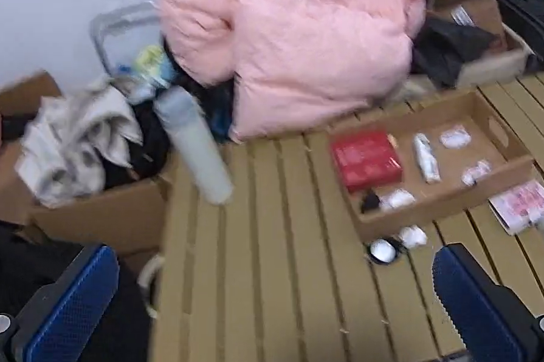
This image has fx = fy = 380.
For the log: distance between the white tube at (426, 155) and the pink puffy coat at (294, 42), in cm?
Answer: 31.9
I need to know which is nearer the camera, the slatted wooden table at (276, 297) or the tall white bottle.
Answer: slatted wooden table
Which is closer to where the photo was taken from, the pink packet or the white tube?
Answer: pink packet
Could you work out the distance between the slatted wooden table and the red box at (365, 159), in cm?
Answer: 27.5
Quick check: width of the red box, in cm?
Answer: 10.7
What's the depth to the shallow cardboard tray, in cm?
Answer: 57.8
